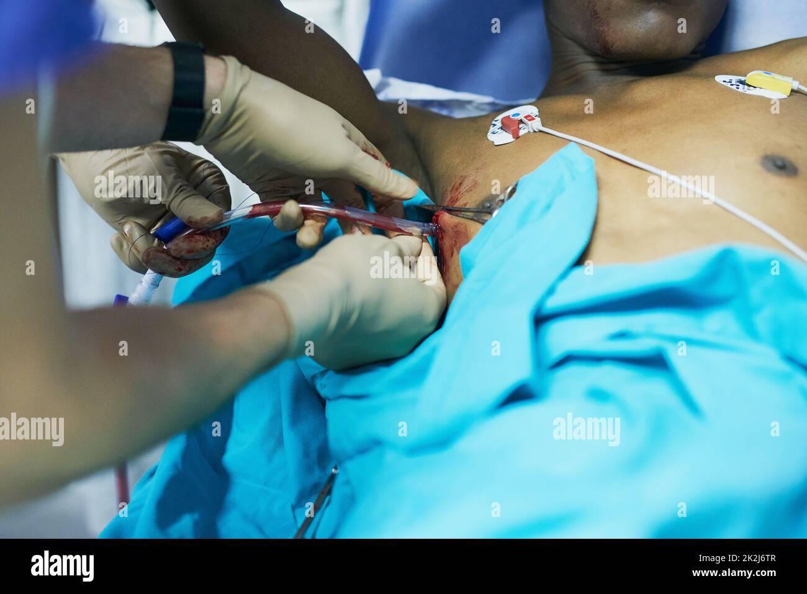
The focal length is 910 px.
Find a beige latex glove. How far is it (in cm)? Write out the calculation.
Pixel: (296, 148)
Edge pixels: (220, 105), (401, 209)
Size in the image = √((401 - 220)² + (209 - 105)²) = 209 px
True size ≈ 16.3 cm
Depth = focal length · true size / size in the image = 910 · 16.3 / 209 = 71.0 cm
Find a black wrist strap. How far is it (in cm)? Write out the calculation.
Pixel: (185, 93)
Edge pixels: (183, 139), (189, 43)
Size in the image = √((189 - 183)² + (139 - 43)²) = 96 px
True size ≈ 6.9 cm
Depth = focal length · true size / size in the image = 910 · 6.9 / 96 = 65.4 cm
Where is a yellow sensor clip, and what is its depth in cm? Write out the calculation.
Pixel: (771, 81)
Edge pixels: (745, 77), (798, 87)
Size in the image = √((798 - 745)² + (87 - 77)²) = 54 px
True size ≈ 4.5 cm
Depth = focal length · true size / size in the image = 910 · 4.5 / 54 = 75.8 cm
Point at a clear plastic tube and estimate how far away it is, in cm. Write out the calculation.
Pixel: (274, 210)
Edge pixels: (143, 275), (436, 225)
Size in the image = √((436 - 143)² + (275 - 225)²) = 297 px
True size ≈ 24.2 cm
Depth = focal length · true size / size in the image = 910 · 24.2 / 297 = 74.1 cm
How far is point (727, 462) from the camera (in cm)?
56.3
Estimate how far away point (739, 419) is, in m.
0.581
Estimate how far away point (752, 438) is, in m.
0.574
